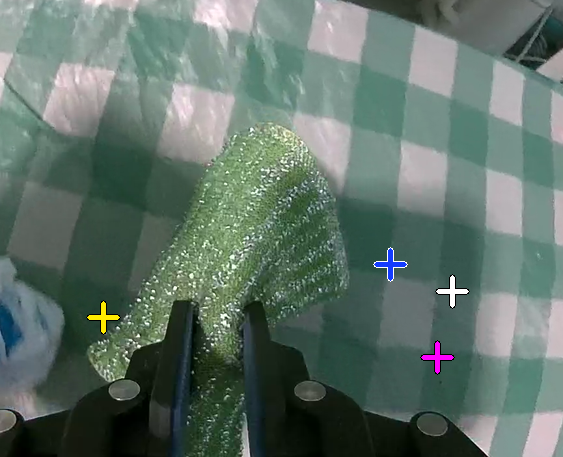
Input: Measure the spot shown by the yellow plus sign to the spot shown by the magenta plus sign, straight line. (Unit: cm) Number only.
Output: 16.2
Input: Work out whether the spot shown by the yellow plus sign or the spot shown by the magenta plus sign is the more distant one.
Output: spot shown by the magenta plus sign
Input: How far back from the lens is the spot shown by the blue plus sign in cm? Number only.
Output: 19.1
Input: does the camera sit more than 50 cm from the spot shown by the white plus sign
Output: No.
